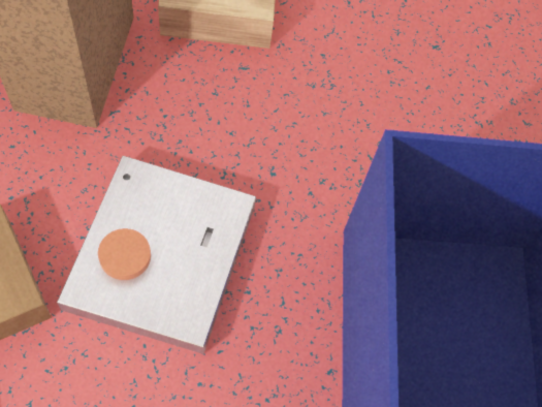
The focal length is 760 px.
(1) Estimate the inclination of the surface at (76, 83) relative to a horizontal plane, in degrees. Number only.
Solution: 90
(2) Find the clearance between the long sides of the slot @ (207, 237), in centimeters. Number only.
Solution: 0.4
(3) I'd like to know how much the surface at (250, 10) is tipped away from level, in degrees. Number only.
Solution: 0
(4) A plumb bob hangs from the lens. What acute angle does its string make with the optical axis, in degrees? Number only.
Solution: 27
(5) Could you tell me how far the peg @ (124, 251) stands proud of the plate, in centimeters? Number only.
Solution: 0.6
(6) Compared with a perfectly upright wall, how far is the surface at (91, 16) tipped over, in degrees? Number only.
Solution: 0
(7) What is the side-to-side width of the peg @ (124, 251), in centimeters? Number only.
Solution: 2.8
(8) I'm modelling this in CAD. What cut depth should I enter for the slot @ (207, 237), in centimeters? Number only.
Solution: 0.7
